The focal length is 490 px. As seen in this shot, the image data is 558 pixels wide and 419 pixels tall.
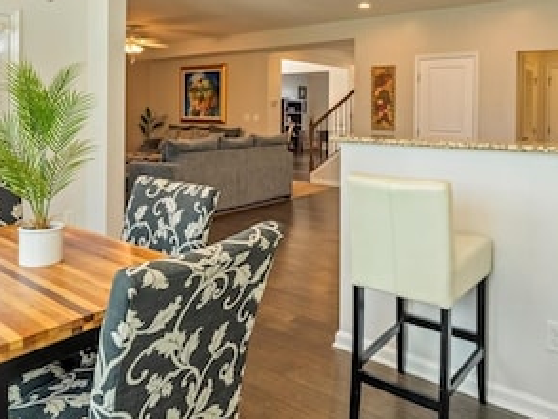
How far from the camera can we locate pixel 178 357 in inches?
48.0

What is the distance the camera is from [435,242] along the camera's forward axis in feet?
6.47

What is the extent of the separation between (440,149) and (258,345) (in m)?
1.53

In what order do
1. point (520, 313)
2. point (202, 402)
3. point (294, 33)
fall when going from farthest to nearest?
point (294, 33), point (520, 313), point (202, 402)

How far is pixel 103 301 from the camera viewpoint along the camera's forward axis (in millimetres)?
1555

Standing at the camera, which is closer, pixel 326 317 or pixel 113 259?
pixel 113 259

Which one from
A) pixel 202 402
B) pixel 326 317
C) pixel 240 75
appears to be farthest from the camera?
pixel 240 75

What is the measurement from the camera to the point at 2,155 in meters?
1.71

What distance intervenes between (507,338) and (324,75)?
1319 cm

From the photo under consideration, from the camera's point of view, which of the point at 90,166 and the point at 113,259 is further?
the point at 90,166

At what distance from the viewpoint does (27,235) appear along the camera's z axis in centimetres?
184

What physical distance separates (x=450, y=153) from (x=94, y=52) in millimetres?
3084

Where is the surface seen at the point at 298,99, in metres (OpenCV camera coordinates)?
(0.62, -3.63, 15.27)

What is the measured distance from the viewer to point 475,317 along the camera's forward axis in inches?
97.3

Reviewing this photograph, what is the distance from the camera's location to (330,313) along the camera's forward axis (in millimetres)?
3415

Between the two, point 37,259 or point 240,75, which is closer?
point 37,259

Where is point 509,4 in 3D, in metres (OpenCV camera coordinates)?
(3.01, -2.68, 5.87)

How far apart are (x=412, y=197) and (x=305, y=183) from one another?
701 cm

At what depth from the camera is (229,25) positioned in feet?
25.8

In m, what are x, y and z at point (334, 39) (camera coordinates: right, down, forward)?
(0.90, -2.82, 7.54)

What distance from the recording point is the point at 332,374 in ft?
8.86

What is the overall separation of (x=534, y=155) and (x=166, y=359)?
180 cm

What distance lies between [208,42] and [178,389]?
903 centimetres
